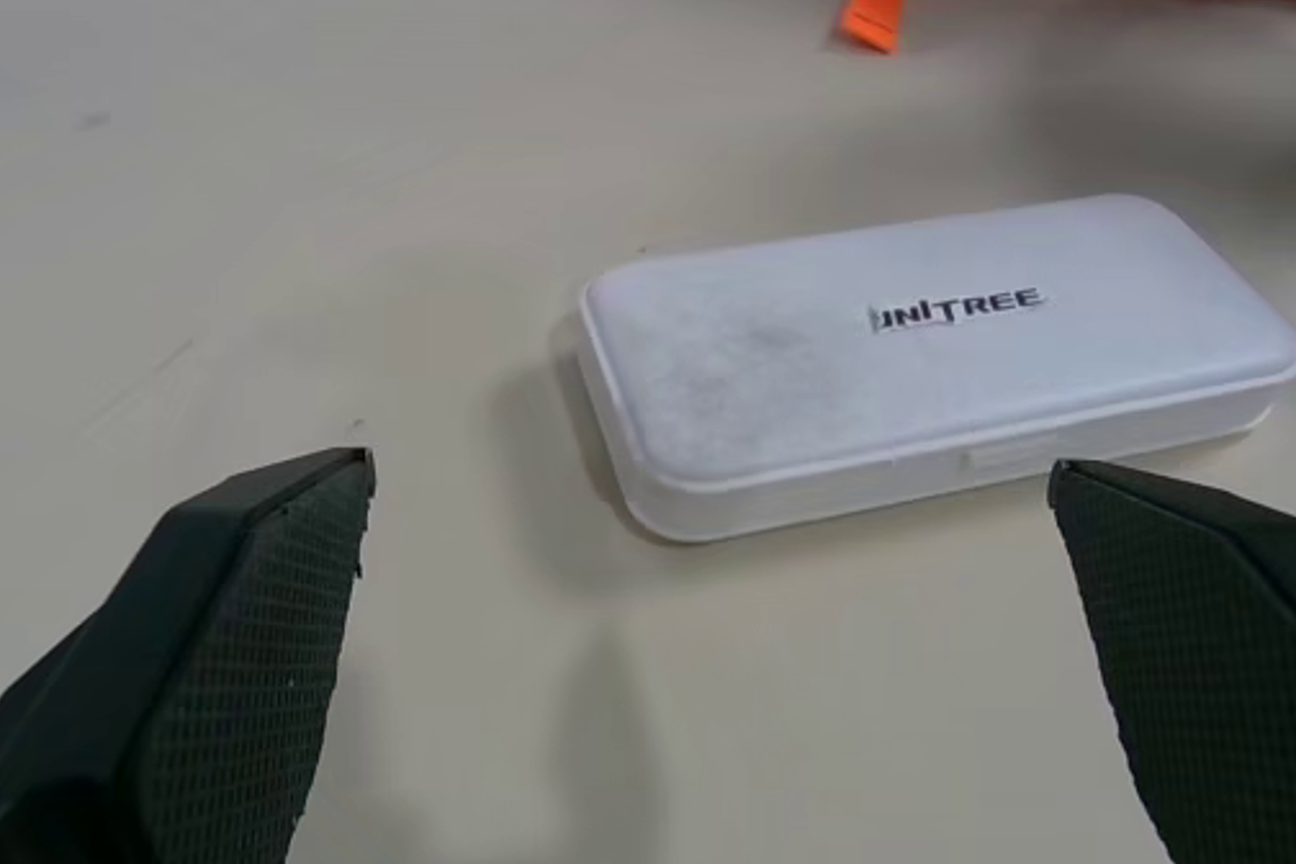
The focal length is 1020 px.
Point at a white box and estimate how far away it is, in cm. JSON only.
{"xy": [934, 348], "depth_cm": 21.3}
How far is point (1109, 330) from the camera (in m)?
0.218
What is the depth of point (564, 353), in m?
0.250
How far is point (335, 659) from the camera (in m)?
0.093
